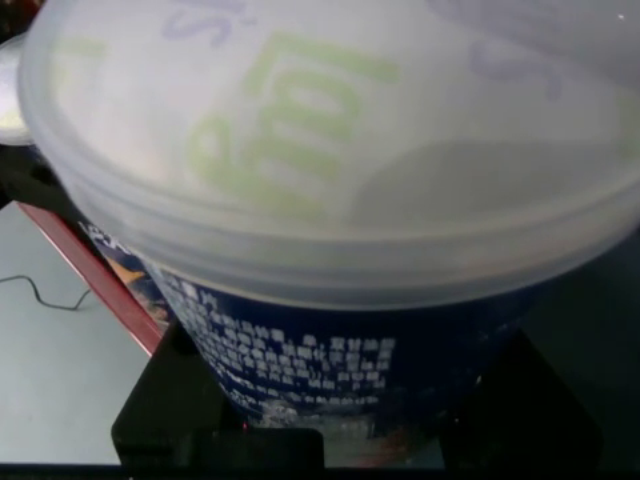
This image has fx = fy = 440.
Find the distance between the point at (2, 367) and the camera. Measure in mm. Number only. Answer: 1240
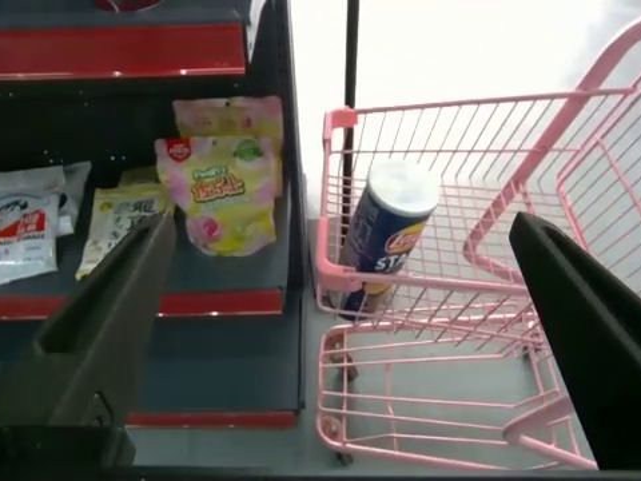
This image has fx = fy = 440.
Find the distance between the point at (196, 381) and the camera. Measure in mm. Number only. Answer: 996
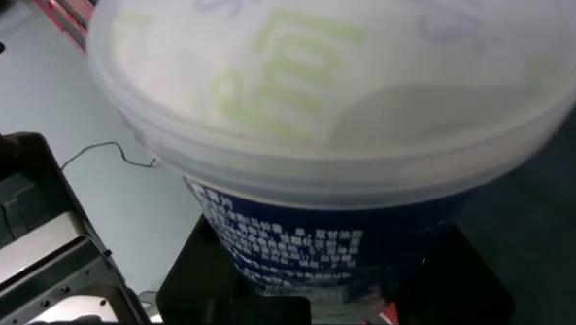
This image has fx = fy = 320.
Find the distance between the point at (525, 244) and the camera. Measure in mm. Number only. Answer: 240
